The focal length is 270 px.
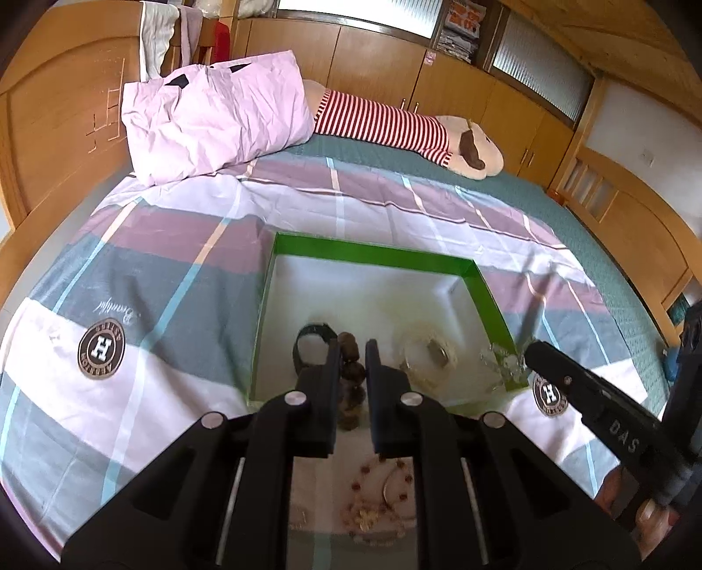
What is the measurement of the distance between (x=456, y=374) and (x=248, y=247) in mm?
339

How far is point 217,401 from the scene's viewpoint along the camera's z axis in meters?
0.222

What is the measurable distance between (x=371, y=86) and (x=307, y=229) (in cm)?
92.7

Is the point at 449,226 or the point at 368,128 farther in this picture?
the point at 368,128

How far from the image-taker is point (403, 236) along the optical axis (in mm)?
497

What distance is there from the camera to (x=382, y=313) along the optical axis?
35.1 cm

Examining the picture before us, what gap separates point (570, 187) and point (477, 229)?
124.2 cm

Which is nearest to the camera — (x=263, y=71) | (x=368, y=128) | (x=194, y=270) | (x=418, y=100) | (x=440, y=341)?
(x=440, y=341)

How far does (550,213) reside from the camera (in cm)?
97.7

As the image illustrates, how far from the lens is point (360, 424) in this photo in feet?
0.738

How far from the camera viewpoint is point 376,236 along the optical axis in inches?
18.82

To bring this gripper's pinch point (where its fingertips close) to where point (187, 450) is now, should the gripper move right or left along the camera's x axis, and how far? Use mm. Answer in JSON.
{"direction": "left", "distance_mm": 43}

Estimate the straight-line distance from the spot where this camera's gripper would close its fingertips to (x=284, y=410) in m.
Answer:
0.064

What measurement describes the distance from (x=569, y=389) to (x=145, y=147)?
2.351 feet

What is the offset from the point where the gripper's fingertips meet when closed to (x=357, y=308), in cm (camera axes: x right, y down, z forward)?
(0.9, 0.3, 21.8)

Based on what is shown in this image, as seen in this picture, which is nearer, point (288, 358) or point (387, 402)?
point (387, 402)

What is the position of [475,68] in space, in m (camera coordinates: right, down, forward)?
(0.581, -0.984, 0.872)

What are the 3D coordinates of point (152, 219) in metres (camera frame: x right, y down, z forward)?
(-0.350, -0.105, 0.376)

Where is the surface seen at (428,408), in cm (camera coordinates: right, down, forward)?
(2.3, 3.8, 7.1)

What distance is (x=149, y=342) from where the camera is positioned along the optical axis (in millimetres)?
230

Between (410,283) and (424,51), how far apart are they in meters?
1.123

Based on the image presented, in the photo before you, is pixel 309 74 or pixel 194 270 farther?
pixel 309 74

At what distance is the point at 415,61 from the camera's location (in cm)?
86.9

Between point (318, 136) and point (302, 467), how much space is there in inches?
37.24

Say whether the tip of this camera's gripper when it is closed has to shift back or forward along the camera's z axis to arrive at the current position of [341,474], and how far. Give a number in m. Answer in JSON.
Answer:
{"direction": "forward", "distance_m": 0.070}

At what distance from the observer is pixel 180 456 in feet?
0.161

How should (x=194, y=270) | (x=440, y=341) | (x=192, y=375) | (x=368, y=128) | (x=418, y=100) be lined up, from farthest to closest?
(x=418, y=100)
(x=368, y=128)
(x=194, y=270)
(x=440, y=341)
(x=192, y=375)
